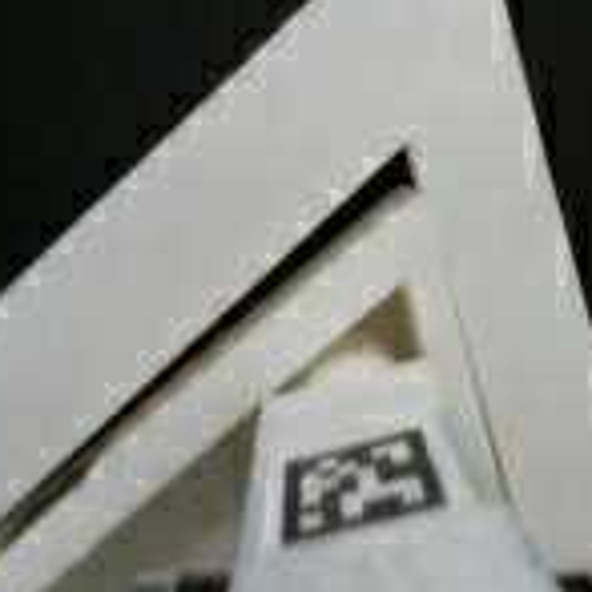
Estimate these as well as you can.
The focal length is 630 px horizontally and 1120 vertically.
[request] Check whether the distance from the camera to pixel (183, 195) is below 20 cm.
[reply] yep
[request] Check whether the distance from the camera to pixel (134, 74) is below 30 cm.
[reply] yep
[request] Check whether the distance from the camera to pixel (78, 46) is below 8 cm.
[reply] nope
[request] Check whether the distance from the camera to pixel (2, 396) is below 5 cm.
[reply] nope
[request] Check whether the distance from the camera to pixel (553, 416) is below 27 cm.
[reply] yep
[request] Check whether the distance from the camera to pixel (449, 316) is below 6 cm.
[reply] nope
